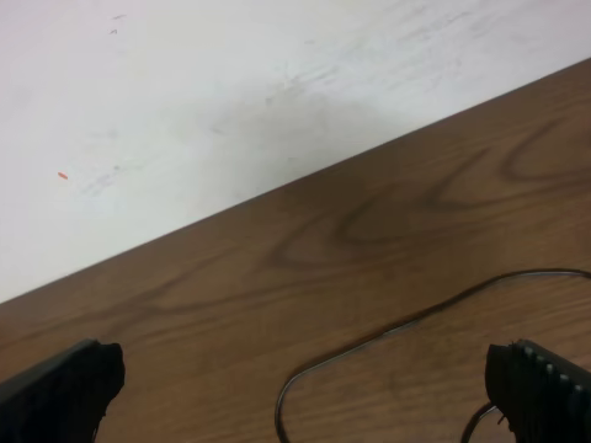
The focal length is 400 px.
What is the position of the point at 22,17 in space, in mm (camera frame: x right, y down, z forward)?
(-209, -156, 310)

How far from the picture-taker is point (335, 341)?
0.43 metres

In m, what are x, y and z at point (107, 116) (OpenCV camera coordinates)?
(-0.185, -0.104, 0.398)

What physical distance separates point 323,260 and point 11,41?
0.36 m

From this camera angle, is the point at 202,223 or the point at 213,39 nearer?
the point at 213,39

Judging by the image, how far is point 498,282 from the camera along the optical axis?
39.6 cm

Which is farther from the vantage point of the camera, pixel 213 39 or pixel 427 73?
pixel 427 73

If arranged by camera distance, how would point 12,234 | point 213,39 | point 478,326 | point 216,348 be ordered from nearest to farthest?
point 213,39 → point 478,326 → point 216,348 → point 12,234

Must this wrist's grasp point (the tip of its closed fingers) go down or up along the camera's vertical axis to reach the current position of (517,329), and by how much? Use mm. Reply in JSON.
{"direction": "down", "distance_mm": 69}

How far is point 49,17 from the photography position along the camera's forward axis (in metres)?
0.31

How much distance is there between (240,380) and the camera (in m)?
0.45

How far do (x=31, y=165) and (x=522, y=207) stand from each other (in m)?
0.53

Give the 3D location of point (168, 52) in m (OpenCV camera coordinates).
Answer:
(-0.113, -0.150, 0.357)

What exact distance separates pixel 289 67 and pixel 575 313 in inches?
14.12

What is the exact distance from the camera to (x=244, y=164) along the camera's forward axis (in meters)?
0.50

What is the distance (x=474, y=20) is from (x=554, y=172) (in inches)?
7.24

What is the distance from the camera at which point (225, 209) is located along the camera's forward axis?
564 mm

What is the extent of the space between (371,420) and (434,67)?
0.37m

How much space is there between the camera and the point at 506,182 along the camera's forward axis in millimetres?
439

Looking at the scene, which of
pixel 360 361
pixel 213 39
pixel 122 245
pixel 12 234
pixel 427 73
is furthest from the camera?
pixel 122 245

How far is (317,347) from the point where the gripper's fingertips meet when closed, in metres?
0.35

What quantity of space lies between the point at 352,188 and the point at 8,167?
0.38 m

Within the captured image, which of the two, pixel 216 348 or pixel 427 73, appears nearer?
pixel 427 73

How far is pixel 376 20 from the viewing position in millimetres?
373

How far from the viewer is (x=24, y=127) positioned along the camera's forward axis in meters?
0.39

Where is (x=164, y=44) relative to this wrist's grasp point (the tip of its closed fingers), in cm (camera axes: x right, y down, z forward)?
(-11.6, -18.8, 25.6)

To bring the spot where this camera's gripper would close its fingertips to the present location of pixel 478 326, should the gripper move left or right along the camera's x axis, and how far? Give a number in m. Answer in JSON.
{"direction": "right", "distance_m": 0.177}
